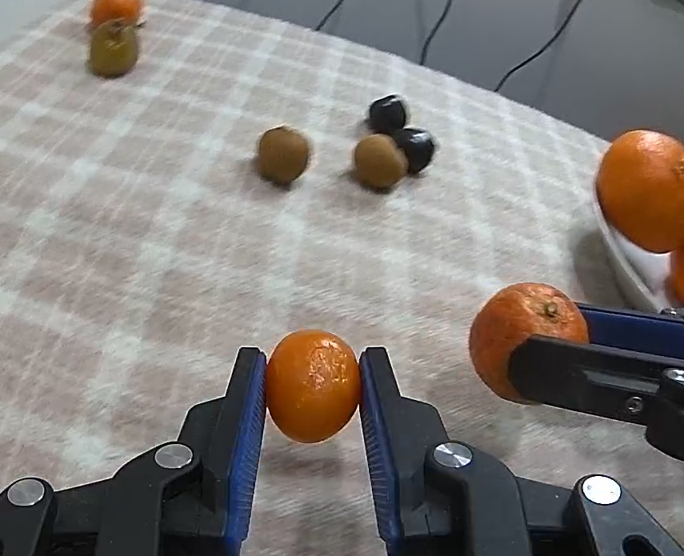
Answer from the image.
The distance between the lens and point [132, 66] is 25.4 cm.
In the depth comparison of point [90, 121] and point [506, 415], the closer one is point [506, 415].
The distance from the camera to point [267, 550] is 12.4 cm.
Going straight from point [90, 121] to point [438, 134] covers 21.5 cm.
Checking point [438, 134] against point [89, 471], the farther from the camera turns out to be point [438, 134].
The direct distance between point [132, 66] and point [267, 550] works out to 26.2 cm.
